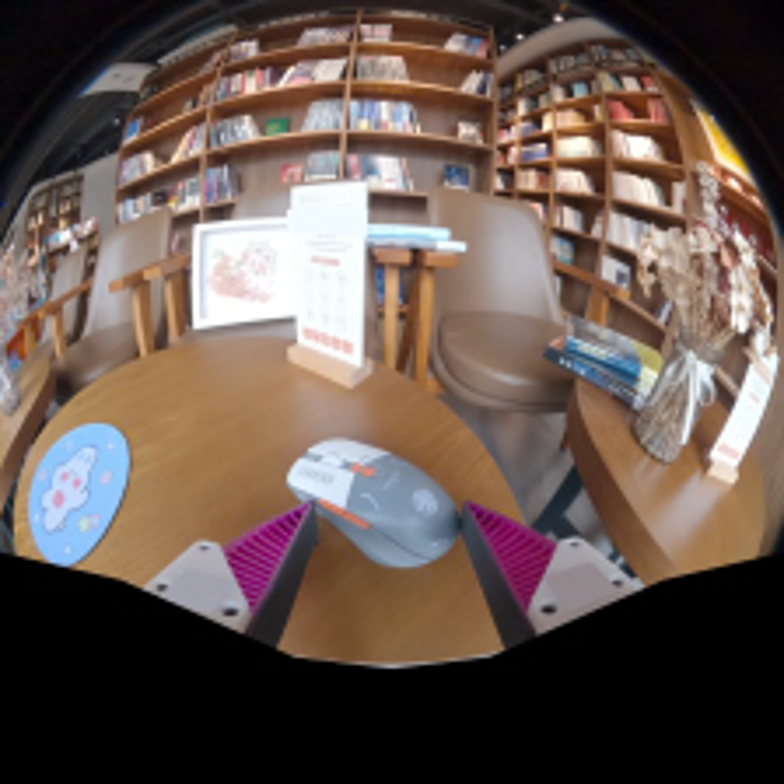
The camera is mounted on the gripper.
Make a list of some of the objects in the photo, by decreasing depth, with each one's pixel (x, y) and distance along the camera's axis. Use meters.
- book: [456, 176], 1.501 m
- book: [288, 173], 1.492 m
- book: [320, 166], 1.332 m
- brown leather chair: [495, 313], 0.902 m
- brown leather chair: [257, 201], 0.768 m
- white picture frame: [243, 271], 0.688 m
- book: [432, 232], 0.596 m
- book: [603, 379], 0.365 m
- book: [635, 362], 0.364 m
- white sign with wooden base: [327, 225], 0.271 m

